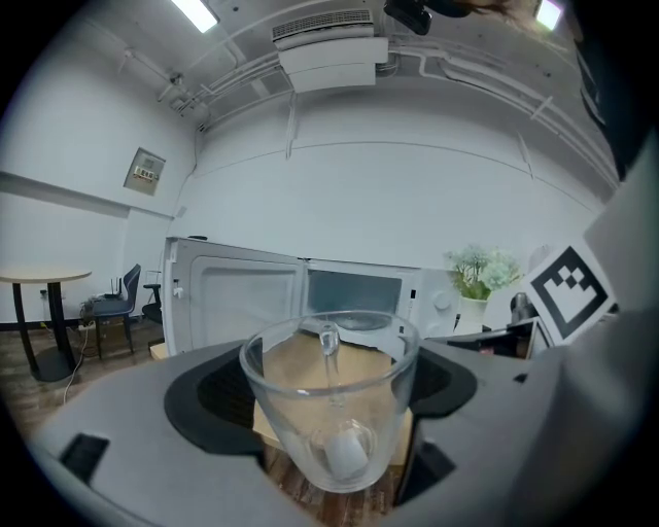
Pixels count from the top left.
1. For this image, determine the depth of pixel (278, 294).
approximately 388 millimeters
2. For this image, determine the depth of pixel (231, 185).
approximately 1536 millimeters
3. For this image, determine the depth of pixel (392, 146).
approximately 1145 millimeters
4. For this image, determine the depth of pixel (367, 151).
approximately 1196 millimeters
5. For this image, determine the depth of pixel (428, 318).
approximately 323 millimeters
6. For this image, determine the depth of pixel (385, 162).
approximately 1152 millimeters
